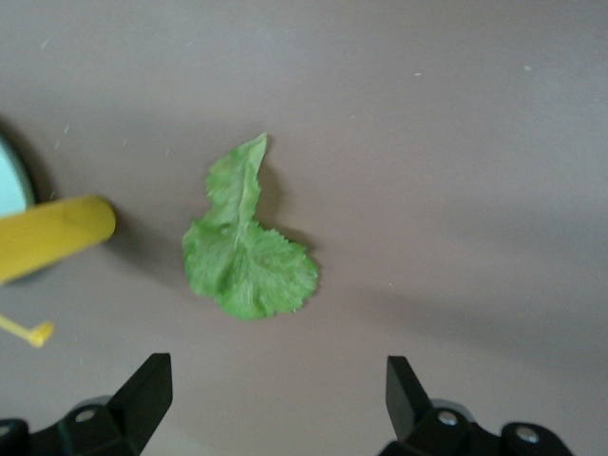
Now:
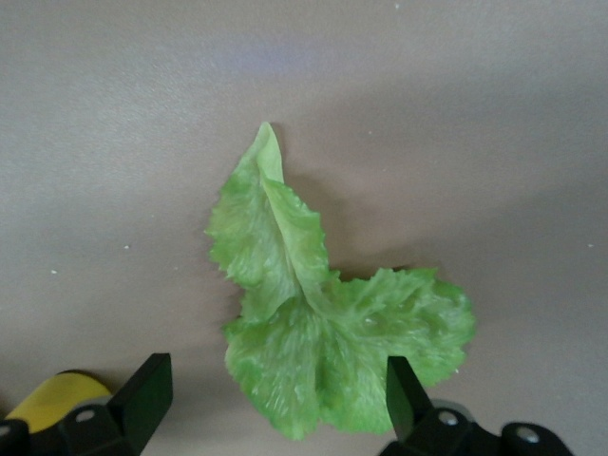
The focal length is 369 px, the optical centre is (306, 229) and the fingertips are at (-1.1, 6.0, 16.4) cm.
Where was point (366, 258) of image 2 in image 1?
[277, 225]
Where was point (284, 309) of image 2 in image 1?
[225, 226]
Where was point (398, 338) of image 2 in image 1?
[273, 275]
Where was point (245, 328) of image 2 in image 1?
[201, 224]
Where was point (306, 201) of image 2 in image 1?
[260, 181]
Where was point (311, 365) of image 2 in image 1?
[223, 262]
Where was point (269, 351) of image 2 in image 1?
[206, 243]
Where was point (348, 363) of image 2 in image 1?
[242, 273]
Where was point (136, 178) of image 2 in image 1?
[191, 120]
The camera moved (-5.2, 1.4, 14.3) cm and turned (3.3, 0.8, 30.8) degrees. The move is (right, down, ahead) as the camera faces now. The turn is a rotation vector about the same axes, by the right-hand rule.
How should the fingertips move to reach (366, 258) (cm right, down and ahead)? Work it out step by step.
Match in image 1: (277, 225)
Lens distortion: small
Without the rotation = (277, 225) rotated by (-3.3, -0.8, -30.8) degrees = (280, 262)
Shift in x = 280 − 366 = -86 px
Pixels from centre = 280 − 306 = -26 px
Depth = (focal length × move right − pixels from centre × move ahead) / shift = (369 × (-5.2) − (-26) × 14.3) / (-86) = (-1918.8 − (-371.8)) / (-86) = -1547 / (-86) = 18.0 cm
Right of the camera = (x − centre x) × depth / focal length = (366 − 306) × 18.0 / 369 = 2.9 cm
Down from the camera = (y − centre y) × depth / focal length = (258 − 229) × 18.0 / 369 = 1.4 cm
From the fingertips = (right, down, depth) − fingertips = (2.9, 1.4, 18.0) − (-1.1, 6.0, 16.4) = (4.0, -4.6, 1.6) cm
Between the fingers? no
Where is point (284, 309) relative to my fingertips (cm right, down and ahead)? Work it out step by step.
Match in image 1: (225, 226)
Lens distortion: small
Without the rotation = (225, 226) rotated by (-3.3, -0.8, -30.8) degrees = (235, 290)
Shift in x = 235 − 284 = -49 px
Pixels from centre = 235 − 306 = -71 px
Depth = (focal length × move right − pixels from centre × move ahead) / shift = (369 × (-5.2) − (-71) × 14.3) / (-49) = (-1918.8 − (-1015.3)) / (-49) = -903.5 / (-49) = 18.4 cm
Right of the camera = (x − centre x) × depth / focal length = (284 − 306) × 18.4 / 369 = -1.1 cm
Down from the camera = (y − centre y) × depth / focal length = (309 − 229) × 18.4 / 369 = 4.0 cm
From the fingertips = (right, down, depth) − fingertips = (-1.1, 4.0, 18.4) − (-1.1, 6.0, 16.4) = (0.0, -2.0, 2.0) cm
Between the fingers? no
